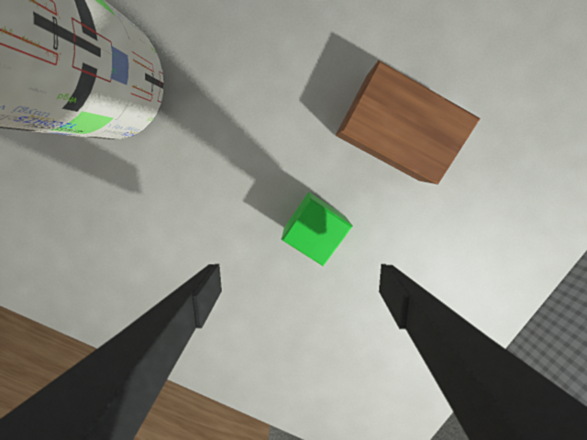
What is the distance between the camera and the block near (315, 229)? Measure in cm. The distance between the lens and the block near (315, 229) is 14.1 cm.
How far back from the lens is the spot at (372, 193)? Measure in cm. The depth of the spot at (372, 193) is 16.4 cm.
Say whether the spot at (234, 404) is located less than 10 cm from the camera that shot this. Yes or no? no
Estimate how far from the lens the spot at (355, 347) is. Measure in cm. The depth at the spot at (355, 347) is 18.9 cm.
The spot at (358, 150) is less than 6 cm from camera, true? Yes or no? no
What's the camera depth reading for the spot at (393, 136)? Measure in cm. In camera coordinates, the spot at (393, 136) has a depth of 13.2 cm.
